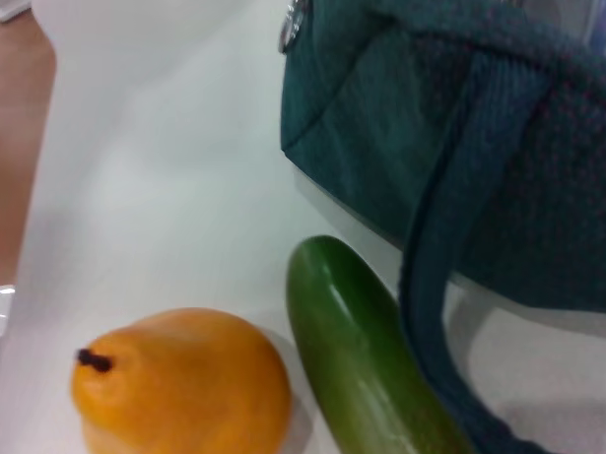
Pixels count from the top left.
What depth would a depth sensor at the camera report for the surface at (308, 376)? (in centimeters) Roughly is fine. Write numbers in words.
twenty-four centimetres
What depth would a depth sensor at the camera report for the surface at (313, 142)? (in centimeters) Roughly is fine. Write numbers in words.
twenty-three centimetres
What depth would a depth sensor at the camera report for the surface at (188, 122)? (in centimeters) Roughly is fine. Write numbers in words.
thirty-three centimetres
What depth would a depth sensor at the camera report for the surface at (146, 445)? (in centimeters) Roughly is fine. Write numbers in words.
eighteen centimetres
